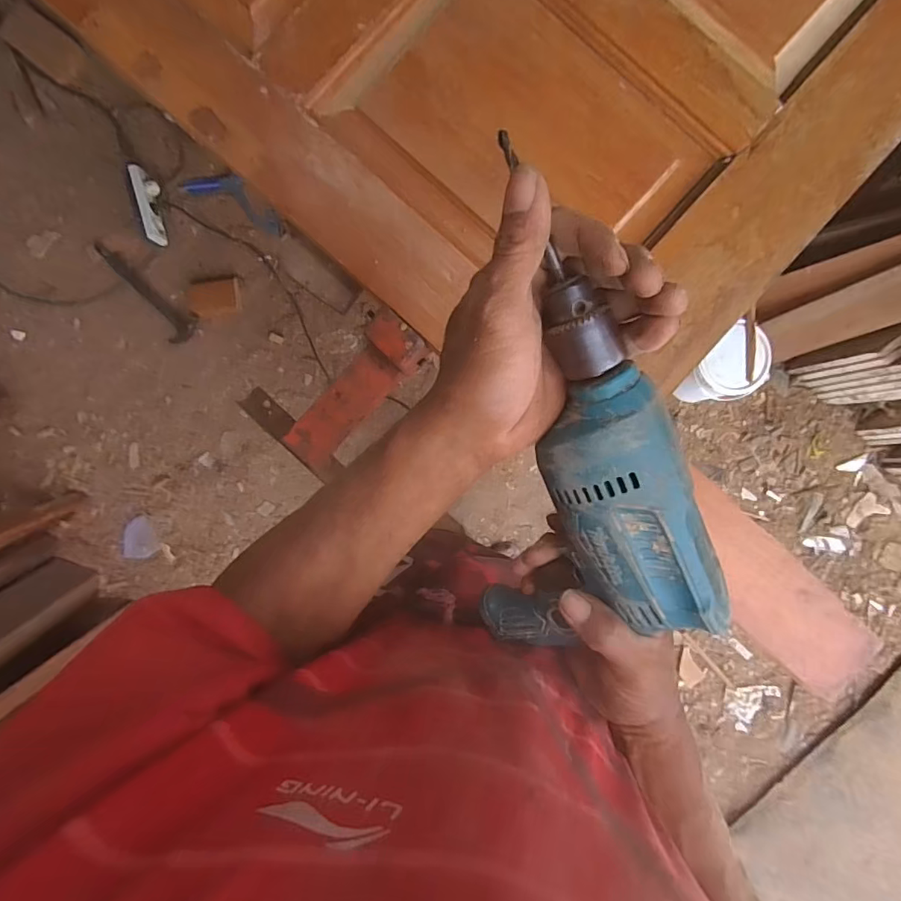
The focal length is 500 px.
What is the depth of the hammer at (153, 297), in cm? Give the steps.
Edge pixels: (100, 242), (183, 343)
Real size across the line of sight ≈ 33.7 cm
Size in the image = √((183 - 100)² + (343 - 242)²) = 131 px
Depth = focal length × real size / size in the image = 500 × 33.7 / 131 = 128.6 cm
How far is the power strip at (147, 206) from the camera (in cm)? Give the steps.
Edge pixels: (139, 165), (161, 247)
Real size across the line of sight ≈ 21.5 cm
Size in the image = √((161 - 139)² + (247 - 165)²) = 85 px
Depth = focal length × real size / size in the image = 500 × 21.5 / 85 = 126.5 cm
